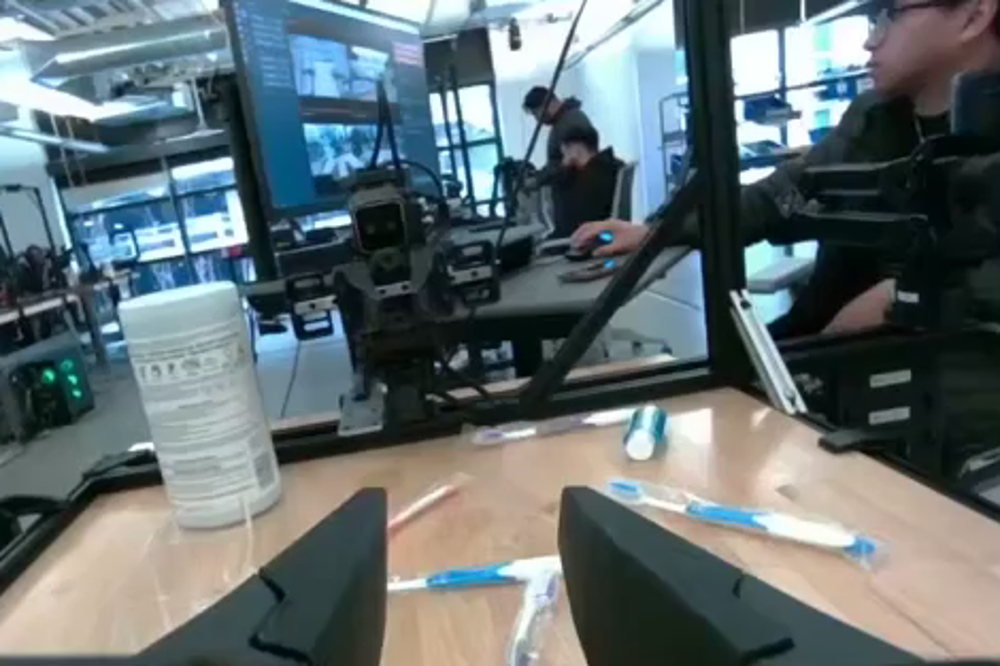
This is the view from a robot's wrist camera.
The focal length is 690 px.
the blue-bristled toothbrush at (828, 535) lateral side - Right
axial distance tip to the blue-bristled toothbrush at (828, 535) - 28.5 cm
